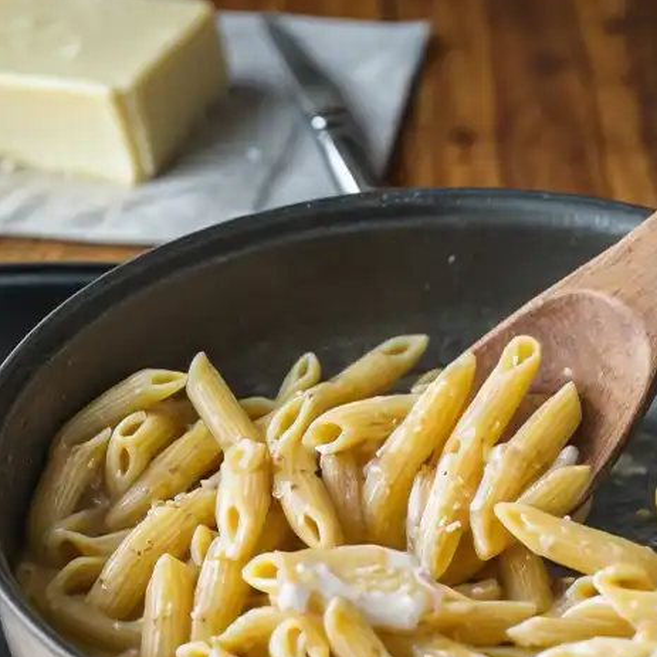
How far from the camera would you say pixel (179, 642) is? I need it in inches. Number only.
25.3

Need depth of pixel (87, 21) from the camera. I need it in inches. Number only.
35.2

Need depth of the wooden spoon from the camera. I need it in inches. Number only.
27.5

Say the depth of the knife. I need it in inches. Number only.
35.1

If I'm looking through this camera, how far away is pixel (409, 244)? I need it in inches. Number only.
29.7

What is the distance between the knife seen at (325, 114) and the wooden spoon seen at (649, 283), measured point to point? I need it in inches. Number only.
8.9

